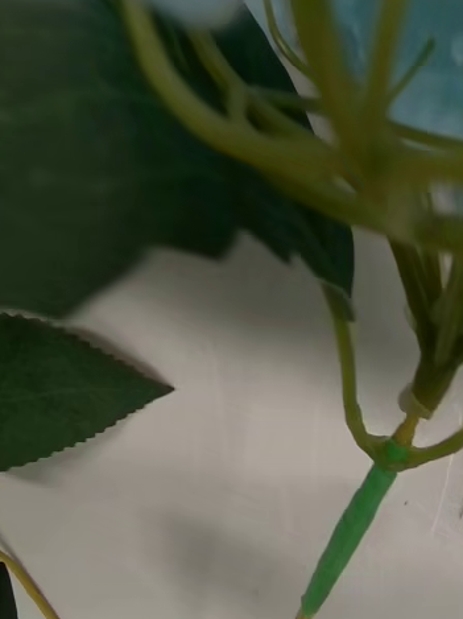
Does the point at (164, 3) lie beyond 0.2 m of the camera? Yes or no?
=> no
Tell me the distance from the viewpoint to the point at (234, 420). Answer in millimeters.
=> approx. 138 mm
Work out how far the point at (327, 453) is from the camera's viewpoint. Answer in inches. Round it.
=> approx. 5 in
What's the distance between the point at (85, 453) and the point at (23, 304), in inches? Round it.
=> approx. 2 in
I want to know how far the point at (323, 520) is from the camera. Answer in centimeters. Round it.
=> approx. 14 cm
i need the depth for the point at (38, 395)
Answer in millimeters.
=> approx. 130 mm
